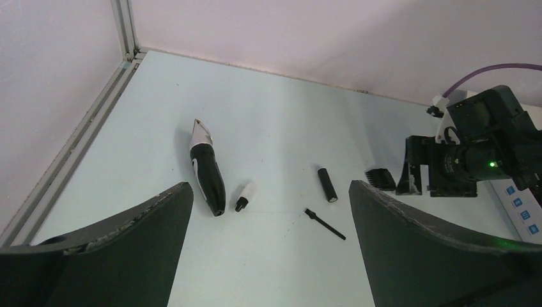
distance from the surface at (110, 87) to the surface at (9, 119) is roughly 23.5 cm
The distance between the lens and the surface at (511, 231) is 55.0 cm.
The photo places the surface at (110, 87) at a depth of 59.0 cm.
The segment joining the surface at (433, 51) and the surface at (511, 231) has a length of 43.9 cm.
